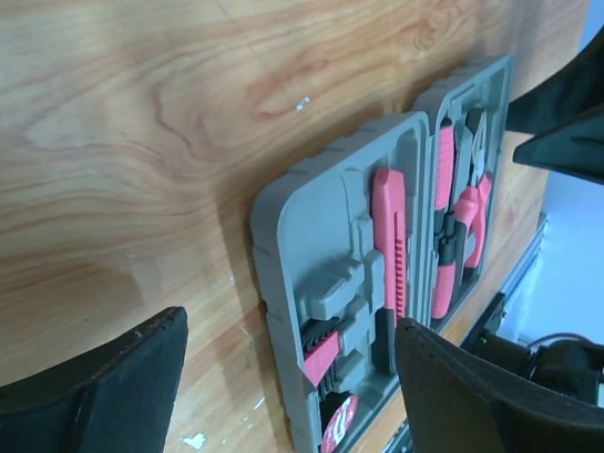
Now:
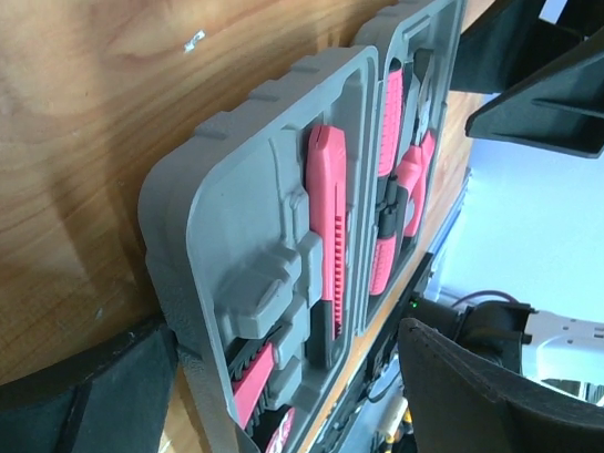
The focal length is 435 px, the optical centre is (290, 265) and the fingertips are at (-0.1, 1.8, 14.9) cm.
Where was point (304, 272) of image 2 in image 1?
[367, 279]
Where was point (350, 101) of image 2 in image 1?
[407, 151]
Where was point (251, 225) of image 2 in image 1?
[325, 238]
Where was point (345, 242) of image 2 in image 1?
[405, 262]
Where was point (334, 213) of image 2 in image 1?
[394, 236]
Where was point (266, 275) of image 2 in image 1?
[334, 274]
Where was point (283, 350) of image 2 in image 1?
[346, 339]
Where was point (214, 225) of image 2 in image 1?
[297, 233]
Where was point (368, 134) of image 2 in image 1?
[423, 176]
